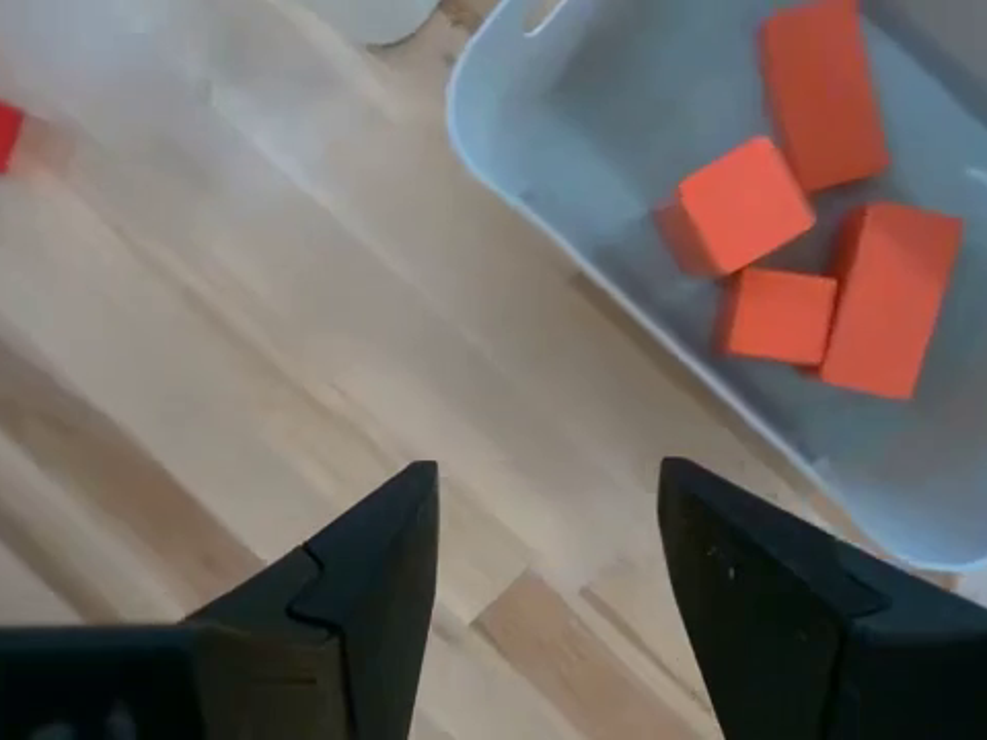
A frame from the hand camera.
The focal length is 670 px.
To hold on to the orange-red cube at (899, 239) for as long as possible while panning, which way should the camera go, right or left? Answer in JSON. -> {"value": "right"}
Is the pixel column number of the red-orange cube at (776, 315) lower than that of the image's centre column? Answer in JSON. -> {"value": "no"}
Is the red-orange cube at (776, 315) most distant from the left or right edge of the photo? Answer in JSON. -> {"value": "left"}
